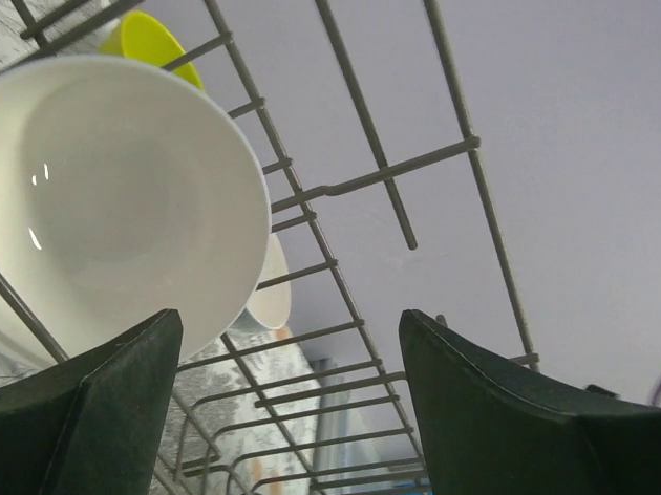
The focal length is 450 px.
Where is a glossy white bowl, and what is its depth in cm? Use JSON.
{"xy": [91, 167], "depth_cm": 18.1}
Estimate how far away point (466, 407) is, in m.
0.092
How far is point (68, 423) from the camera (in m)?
0.075
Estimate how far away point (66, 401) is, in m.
0.075
